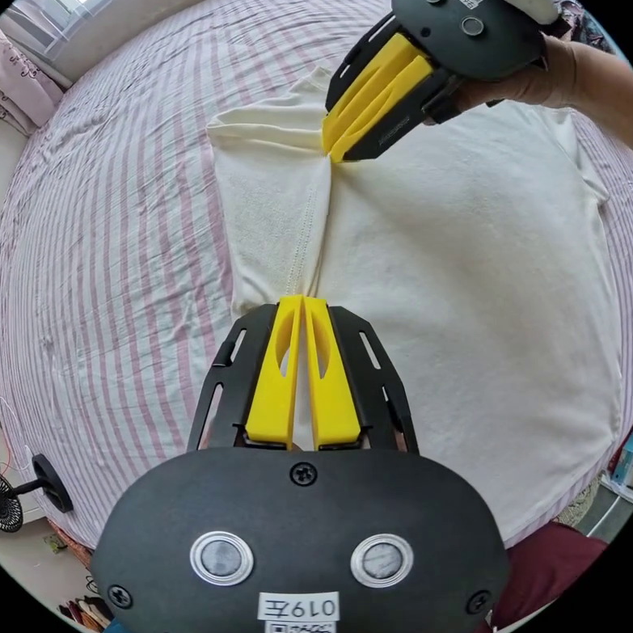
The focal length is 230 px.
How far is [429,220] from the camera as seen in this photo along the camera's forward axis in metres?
0.20

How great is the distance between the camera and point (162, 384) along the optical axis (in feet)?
0.73

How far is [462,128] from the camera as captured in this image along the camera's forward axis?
0.19 meters

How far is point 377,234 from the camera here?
20.6cm

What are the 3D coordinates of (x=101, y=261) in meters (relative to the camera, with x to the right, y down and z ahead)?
(-0.322, -0.077, 0.239)

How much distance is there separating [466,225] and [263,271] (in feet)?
0.69

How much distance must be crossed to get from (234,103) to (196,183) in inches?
6.04

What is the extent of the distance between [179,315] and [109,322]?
13.2 cm

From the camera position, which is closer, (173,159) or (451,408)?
(451,408)

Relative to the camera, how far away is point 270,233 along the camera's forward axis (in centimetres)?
21.5

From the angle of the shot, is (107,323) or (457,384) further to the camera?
(107,323)

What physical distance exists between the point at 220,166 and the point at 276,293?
17.4 centimetres

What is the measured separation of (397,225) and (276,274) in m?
0.13

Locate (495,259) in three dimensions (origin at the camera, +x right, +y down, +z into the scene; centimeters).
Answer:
(18.5, -5.3, 18.8)

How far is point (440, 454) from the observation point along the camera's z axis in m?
0.19

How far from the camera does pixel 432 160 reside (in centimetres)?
19.7

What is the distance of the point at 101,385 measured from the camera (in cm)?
23.0

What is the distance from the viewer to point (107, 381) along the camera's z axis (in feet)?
0.75

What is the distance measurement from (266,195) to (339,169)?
84mm

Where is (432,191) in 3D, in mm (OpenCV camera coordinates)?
(123, -125, 197)

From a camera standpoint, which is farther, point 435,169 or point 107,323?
point 107,323
